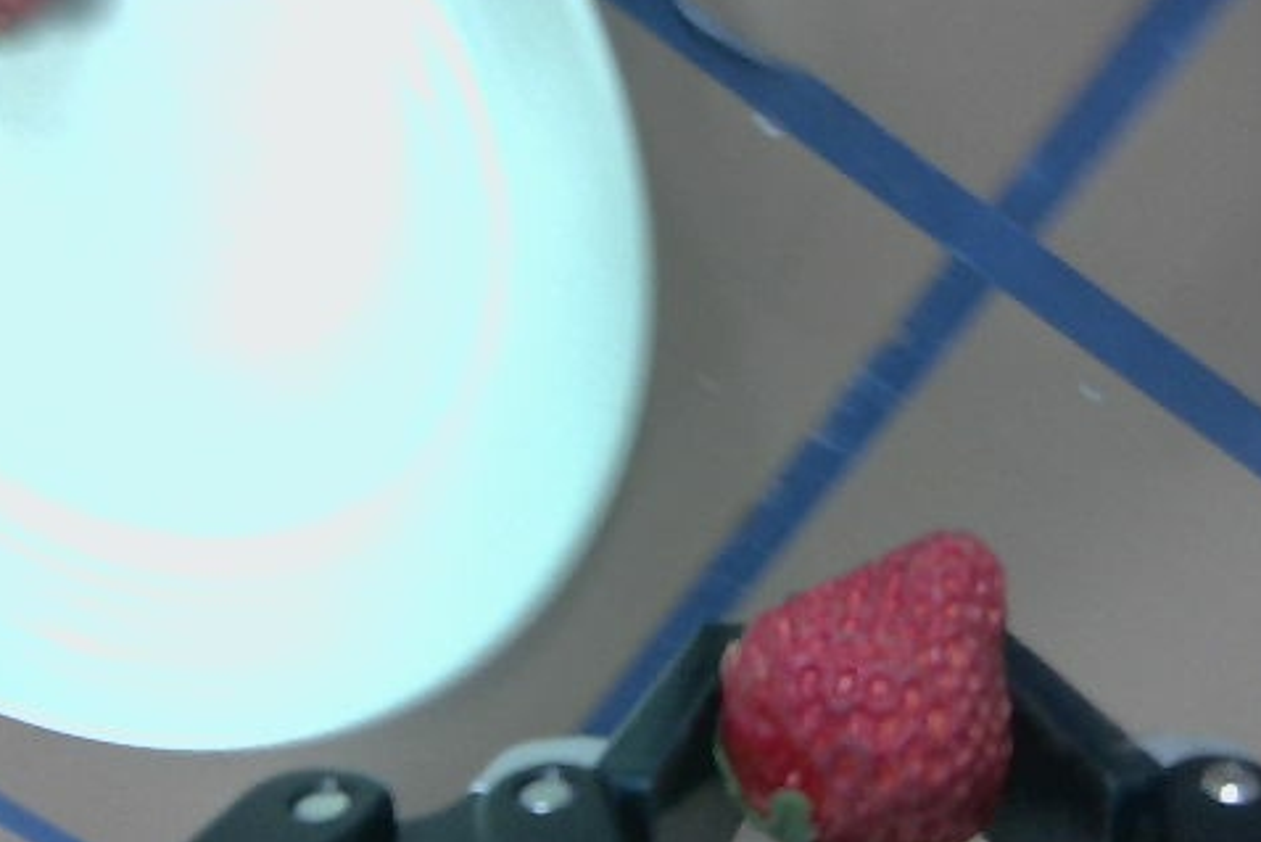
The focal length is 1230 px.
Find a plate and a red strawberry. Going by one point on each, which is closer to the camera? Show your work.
Plate: pixel (275, 267), depth ≈ 21.1 cm
Red strawberry: pixel (866, 703), depth ≈ 12.4 cm
Comparison: 12.4 < 21.1
Closer to the camera: red strawberry
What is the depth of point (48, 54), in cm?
20.1
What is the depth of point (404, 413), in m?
0.22
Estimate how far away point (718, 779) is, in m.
0.13
